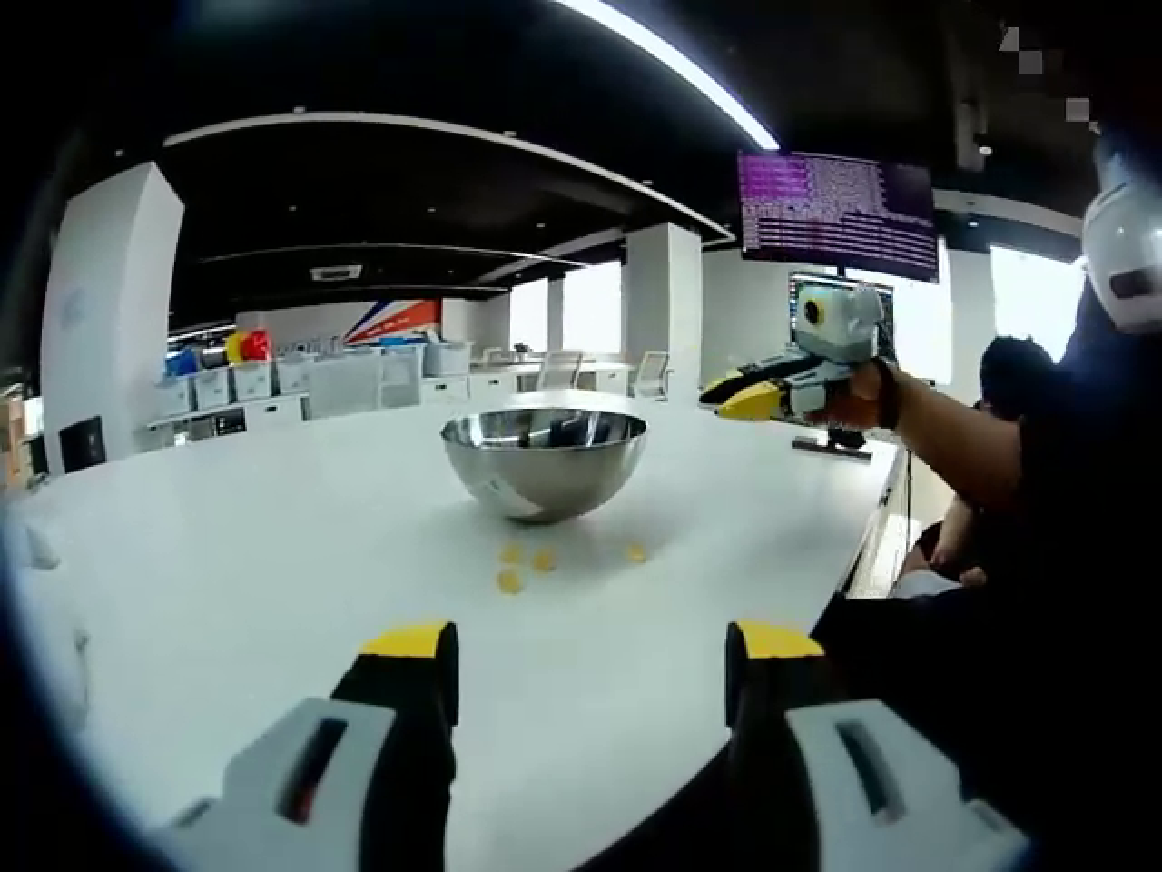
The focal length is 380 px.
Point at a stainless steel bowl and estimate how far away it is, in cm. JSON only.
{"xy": [538, 464], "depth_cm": 28.7}
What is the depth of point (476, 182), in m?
3.077
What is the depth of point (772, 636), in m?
0.090
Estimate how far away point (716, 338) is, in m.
4.975
